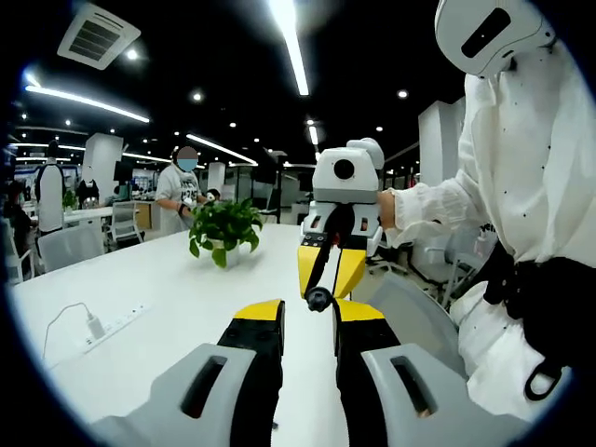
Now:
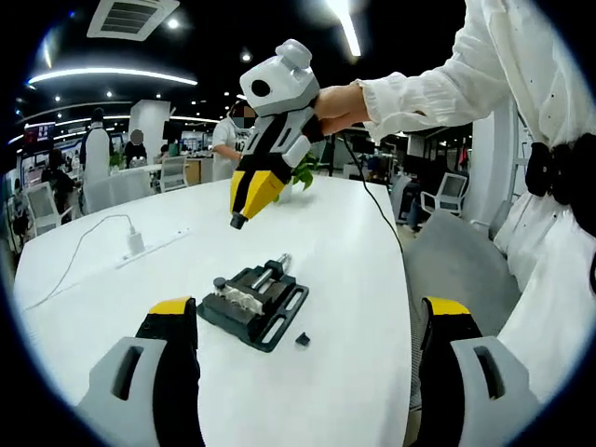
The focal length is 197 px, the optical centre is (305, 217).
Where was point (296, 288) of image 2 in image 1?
hidden
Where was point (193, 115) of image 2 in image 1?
[144, 154]
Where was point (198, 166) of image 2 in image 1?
[148, 211]
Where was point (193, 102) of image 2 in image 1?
[144, 140]
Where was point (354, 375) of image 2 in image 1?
[324, 445]
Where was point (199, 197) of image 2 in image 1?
[149, 260]
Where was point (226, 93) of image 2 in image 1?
[176, 133]
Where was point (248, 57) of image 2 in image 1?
[199, 96]
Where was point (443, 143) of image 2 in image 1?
[390, 172]
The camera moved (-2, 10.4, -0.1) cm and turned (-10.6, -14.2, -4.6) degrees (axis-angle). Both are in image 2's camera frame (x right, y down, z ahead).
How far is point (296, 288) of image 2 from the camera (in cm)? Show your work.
In image 1: hidden, so can't triangulate
Depth by eye ≈ 33.0 cm
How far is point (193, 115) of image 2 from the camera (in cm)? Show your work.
In image 1: (144, 154)
Lens distortion: too large to triangulate
Depth by eye ≈ 485.8 cm
